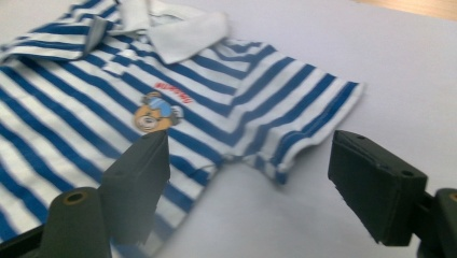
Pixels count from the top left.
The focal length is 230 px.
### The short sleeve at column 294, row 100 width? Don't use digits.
Seven centimetres

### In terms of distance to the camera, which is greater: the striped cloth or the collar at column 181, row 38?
The collar

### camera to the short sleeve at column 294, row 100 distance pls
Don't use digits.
Eighteen centimetres

